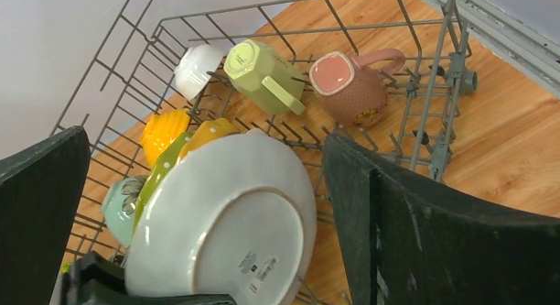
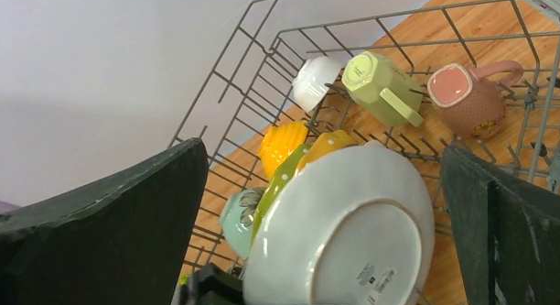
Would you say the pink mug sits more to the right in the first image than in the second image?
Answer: no
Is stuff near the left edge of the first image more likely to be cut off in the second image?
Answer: no
